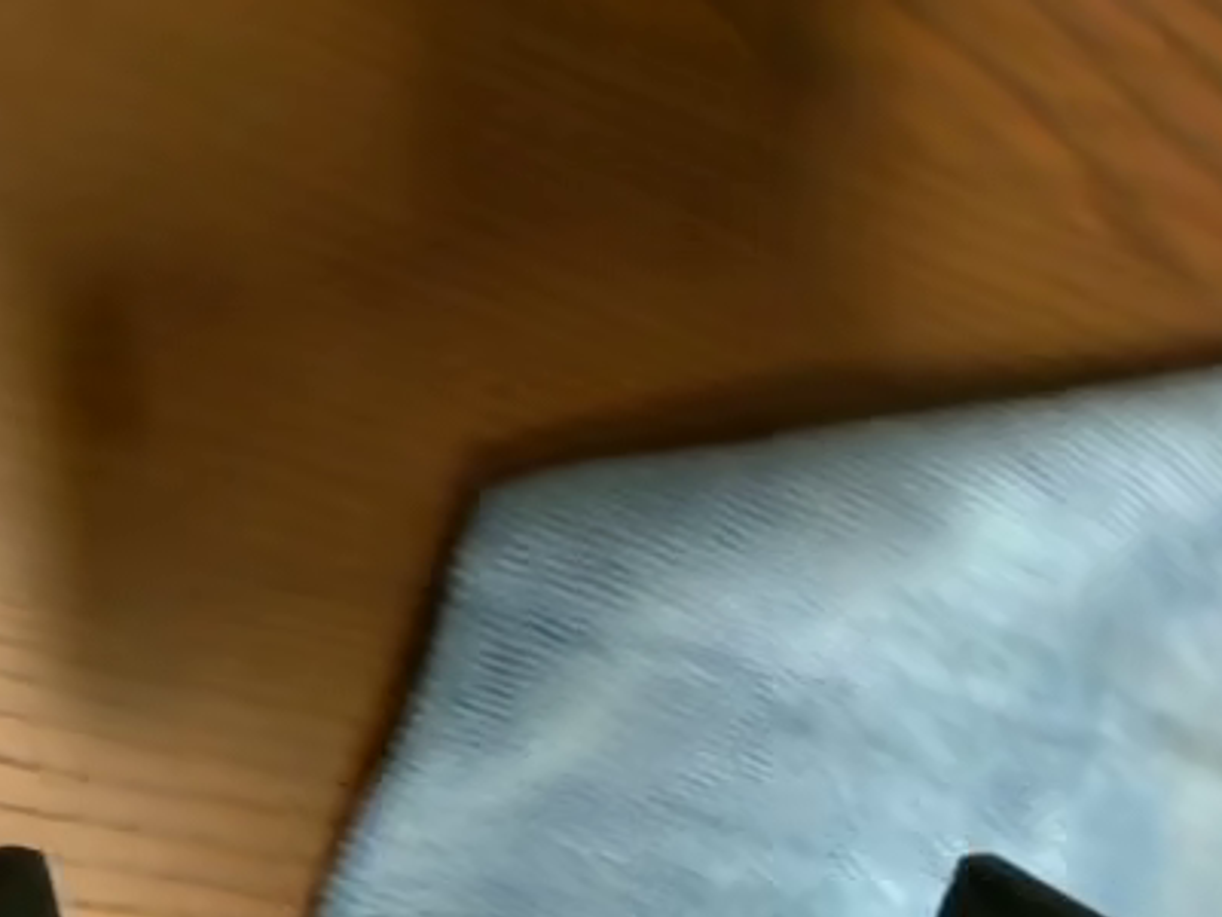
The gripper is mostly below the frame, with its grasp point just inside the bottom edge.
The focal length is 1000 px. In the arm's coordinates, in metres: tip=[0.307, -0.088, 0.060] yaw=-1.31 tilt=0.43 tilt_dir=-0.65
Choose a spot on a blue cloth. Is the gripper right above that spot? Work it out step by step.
Blue cloth: pixel (1046, 631)
Going straight down, the gripper lands at: (332, 678)
Gap right in the picture ≈ 0.149 m
Gap up in the picture ≈ -0.005 m (measured parallel to the ground, though from here the point appears above the landing spot)
Picture right, in the arm's axes = (cos(yaw), sin(yaw)) = (cos(-1.31), sin(-1.31)) = (0.258, -0.966)
Picture up, in the arm's axes = (-sin(yaw), cos(yaw)) = (0.966, 0.258)
Move = gap right × picture right + gap up × picture up = 0.149 × (0.258, -0.966) + (-0.005) × (0.966, 0.258) = (0.034, -0.145) m
New position = tip + move = (0.307, -0.088) + (0.034, -0.145) = (0.341, -0.233) m
Distance to move = √(0.034² + (-0.145)²) = 0.149 m
Lined up (within 0.02 m)? 0.149 ≥ 0.02, so no
